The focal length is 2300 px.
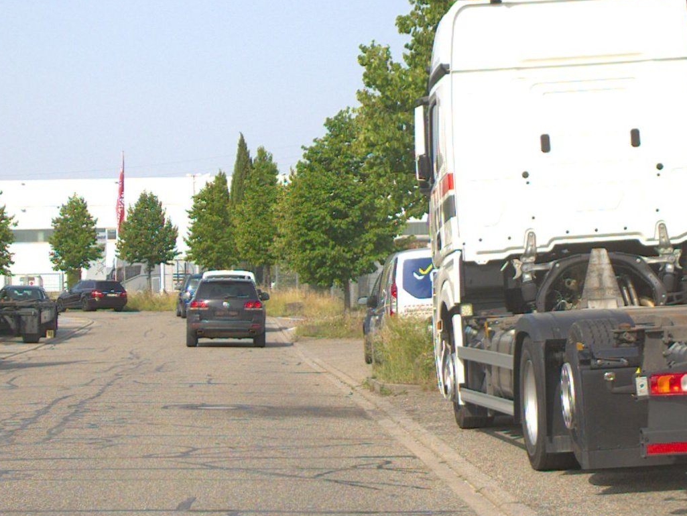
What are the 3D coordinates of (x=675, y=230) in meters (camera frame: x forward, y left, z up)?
(19.83, -2.84, 0.23)

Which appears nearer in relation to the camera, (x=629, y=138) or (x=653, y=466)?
(x=653, y=466)

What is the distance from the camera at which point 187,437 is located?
2031 cm

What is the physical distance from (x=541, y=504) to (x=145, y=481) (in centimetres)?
309

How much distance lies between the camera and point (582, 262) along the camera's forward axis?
19.8 meters

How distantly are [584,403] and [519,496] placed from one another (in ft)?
2.46

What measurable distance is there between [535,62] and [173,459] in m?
4.86

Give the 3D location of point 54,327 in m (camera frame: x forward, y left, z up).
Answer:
(61.09, 7.73, -1.83)

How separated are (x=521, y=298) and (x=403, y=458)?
8.68 feet

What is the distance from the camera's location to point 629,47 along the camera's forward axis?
19954 millimetres

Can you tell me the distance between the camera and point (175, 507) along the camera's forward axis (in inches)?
552

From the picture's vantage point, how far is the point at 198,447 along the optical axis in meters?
19.0

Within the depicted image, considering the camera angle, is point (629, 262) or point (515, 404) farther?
point (629, 262)

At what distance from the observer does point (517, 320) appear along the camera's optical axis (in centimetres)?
1847

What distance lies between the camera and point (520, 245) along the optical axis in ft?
64.8

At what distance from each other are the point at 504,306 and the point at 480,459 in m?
2.72

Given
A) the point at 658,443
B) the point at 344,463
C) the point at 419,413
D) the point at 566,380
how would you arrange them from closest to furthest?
1. the point at 658,443
2. the point at 566,380
3. the point at 344,463
4. the point at 419,413

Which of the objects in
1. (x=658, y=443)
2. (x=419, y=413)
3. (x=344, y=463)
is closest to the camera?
(x=658, y=443)

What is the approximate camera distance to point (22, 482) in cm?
1572

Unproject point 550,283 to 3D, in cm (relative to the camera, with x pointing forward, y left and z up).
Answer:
(1982, -178, -22)

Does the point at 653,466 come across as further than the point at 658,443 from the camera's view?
Yes

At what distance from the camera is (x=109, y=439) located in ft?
65.4

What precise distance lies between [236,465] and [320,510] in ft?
10.6
